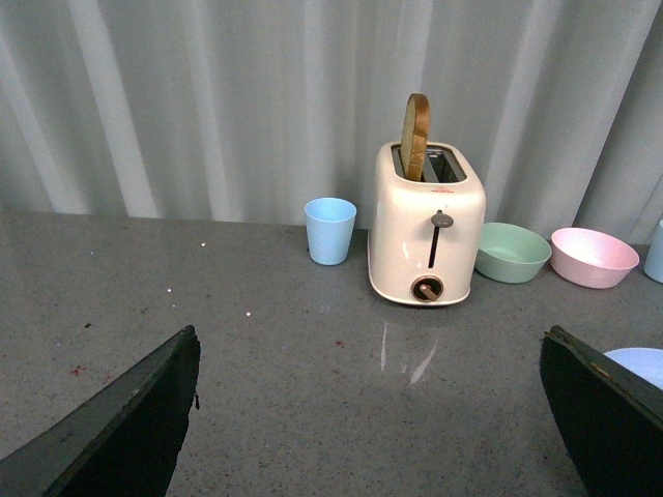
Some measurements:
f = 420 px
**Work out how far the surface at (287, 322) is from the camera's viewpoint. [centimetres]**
Around 52.1 cm.

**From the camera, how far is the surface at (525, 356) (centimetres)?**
Roughly 48.5 cm from the viewpoint.

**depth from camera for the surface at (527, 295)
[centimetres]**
The surface at (527, 295) sits about 58.6 cm away.

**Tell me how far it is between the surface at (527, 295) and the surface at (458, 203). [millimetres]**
212 mm or so.

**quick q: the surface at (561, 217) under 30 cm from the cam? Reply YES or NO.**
NO

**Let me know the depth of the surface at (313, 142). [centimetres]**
64.9 cm from the camera.

